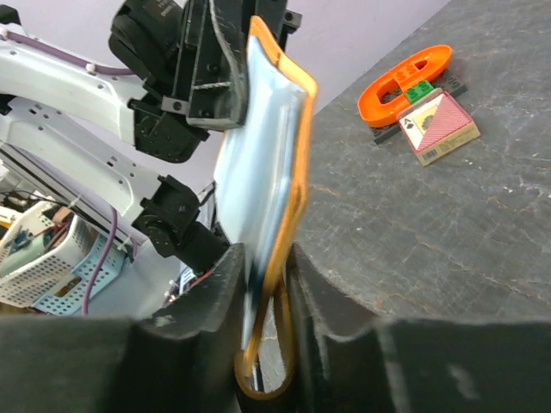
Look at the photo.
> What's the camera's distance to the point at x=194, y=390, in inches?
About 2.1 in
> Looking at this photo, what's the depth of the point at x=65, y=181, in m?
About 0.780 m
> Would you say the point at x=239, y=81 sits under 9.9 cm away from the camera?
Nope
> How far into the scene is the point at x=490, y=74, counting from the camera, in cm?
About 45.5 cm
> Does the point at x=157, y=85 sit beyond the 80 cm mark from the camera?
Nope
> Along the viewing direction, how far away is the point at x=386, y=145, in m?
About 0.499 m
